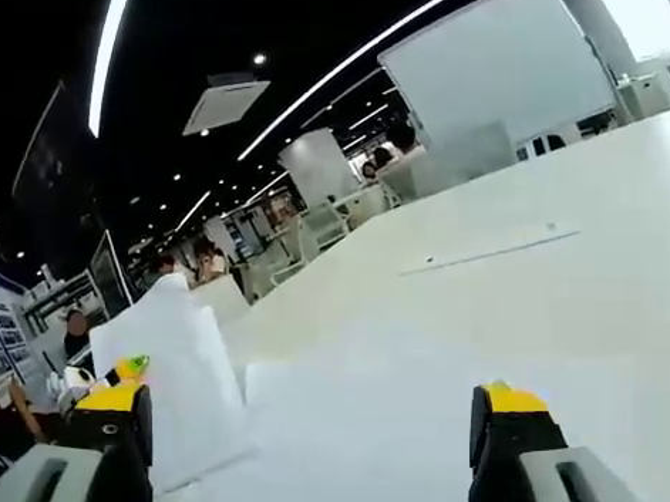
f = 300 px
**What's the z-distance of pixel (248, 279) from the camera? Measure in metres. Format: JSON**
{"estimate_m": 2.863}

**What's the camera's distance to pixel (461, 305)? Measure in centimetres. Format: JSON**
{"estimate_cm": 29.6}

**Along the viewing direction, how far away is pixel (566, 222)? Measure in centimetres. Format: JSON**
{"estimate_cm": 31.0}

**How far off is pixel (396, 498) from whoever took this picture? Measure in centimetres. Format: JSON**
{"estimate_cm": 12.4}

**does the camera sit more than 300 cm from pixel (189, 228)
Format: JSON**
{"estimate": true}

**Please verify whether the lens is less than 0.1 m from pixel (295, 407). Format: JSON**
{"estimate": false}

